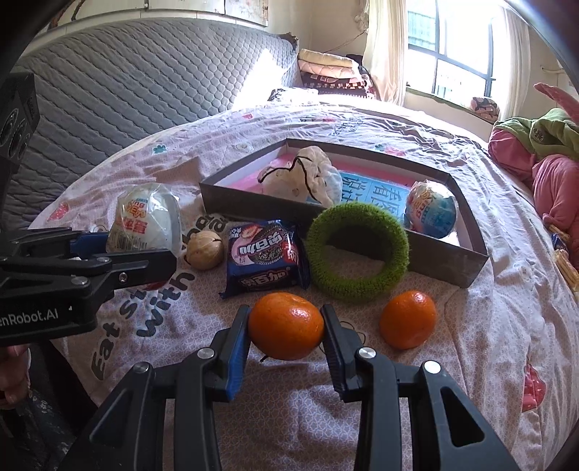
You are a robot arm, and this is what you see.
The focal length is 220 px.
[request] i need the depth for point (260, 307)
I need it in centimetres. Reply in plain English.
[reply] Seen from the camera, point (260, 307) lies at a depth of 10.3 centimetres.
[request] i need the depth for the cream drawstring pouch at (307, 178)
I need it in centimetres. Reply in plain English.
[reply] Seen from the camera, the cream drawstring pouch at (307, 178) lies at a depth of 20.9 centimetres.
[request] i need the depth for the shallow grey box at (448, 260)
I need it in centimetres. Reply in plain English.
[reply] Seen from the camera, the shallow grey box at (448, 260) lies at a depth of 14.8 centimetres.
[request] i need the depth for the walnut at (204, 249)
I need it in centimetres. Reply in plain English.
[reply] Seen from the camera, the walnut at (204, 249) lies at a depth of 17.0 centimetres.
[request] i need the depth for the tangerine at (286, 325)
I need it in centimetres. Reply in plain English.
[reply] Seen from the camera, the tangerine at (286, 325) lies at a depth of 9.3 centimetres.
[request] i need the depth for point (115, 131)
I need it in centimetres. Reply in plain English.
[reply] Seen from the camera, point (115, 131) lies at a depth of 45.6 centimetres.
